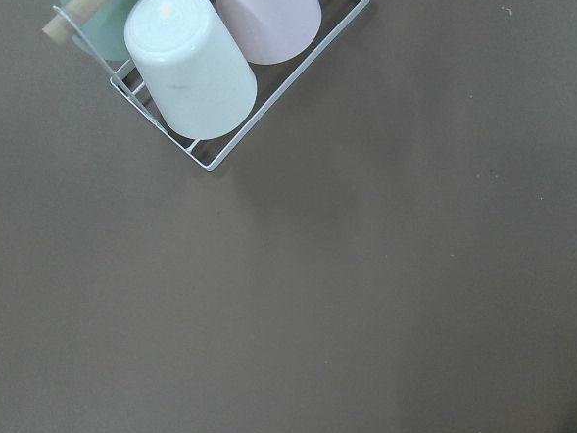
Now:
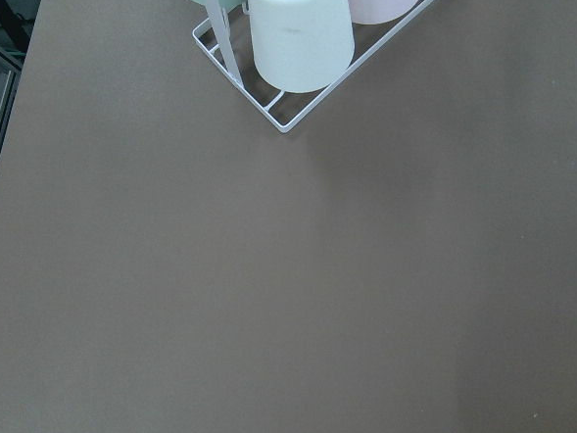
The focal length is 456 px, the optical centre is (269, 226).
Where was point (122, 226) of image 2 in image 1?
[57, 280]
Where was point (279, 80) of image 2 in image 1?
[185, 131]
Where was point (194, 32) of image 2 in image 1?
[112, 79]
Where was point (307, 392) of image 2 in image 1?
[252, 431]
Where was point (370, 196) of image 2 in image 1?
[300, 227]
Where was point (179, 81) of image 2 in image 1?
[103, 129]
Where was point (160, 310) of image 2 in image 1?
[100, 361]
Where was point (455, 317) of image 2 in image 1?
[391, 342]
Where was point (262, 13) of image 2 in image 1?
[146, 74]
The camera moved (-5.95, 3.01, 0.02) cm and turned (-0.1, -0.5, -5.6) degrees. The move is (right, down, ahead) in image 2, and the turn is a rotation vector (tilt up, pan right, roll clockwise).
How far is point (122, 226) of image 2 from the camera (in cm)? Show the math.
Match in image 1: (57, 280)
Lens distortion: small
Corrected for the turn = (57, 280) rotated by (0.1, 0.5, 5.6) degrees = (58, 258)
Parallax in x = 58 − 122 = -64 px
Pixels from centre = 58 − 269 = -211 px
Depth = (focal length × move right − pixels from centre × move ahead) / parallax = (456 × (-5.95) − (-211) × 0.02) / (-64) = (-2713.2 − (-4.22)) / (-64) = -2708.98 / (-64) = 42.3 cm
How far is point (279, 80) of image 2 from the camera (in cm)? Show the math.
Match in image 1: (185, 131)
Lens distortion: small
Corrected for the turn = (185, 131) rotated by (0.1, 0.5, 5.6) degrees = (199, 123)
Parallax in x = 199 − 279 = -80 px
Pixels from centre = 199 − 269 = -70 px
Depth = (focal length × move right − pixels from centre × move ahead) / parallax = (456 × (-5.95) − (-70) × 0.02) / (-80) = (-2713.2 − (-1.4)) / (-80) = -2711.8 / (-80) = 33.9 cm
